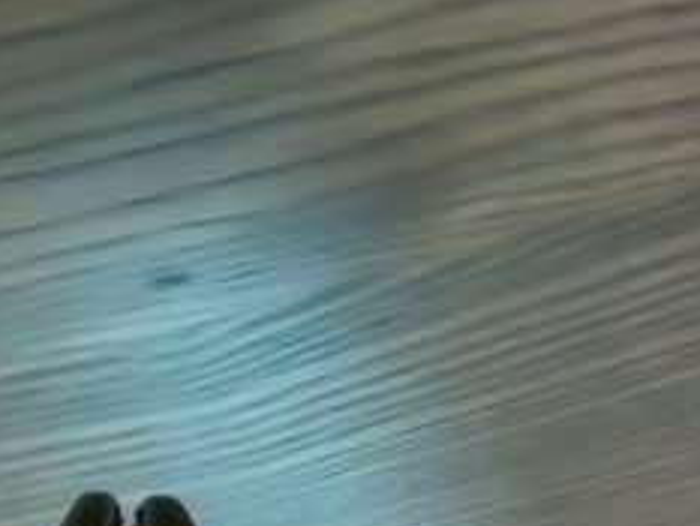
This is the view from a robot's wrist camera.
Does point (325,314) fall at a range of less than 30 centimeters from the camera?
Yes
Length of the straight line joining point (566,431) and point (325,7)? In cm, please.
10.8
From where this photo was taken, how far away is point (614,449)? In cm, please.
22.7
what is distance of point (566,431) to the camera
In cm, please.
22.2
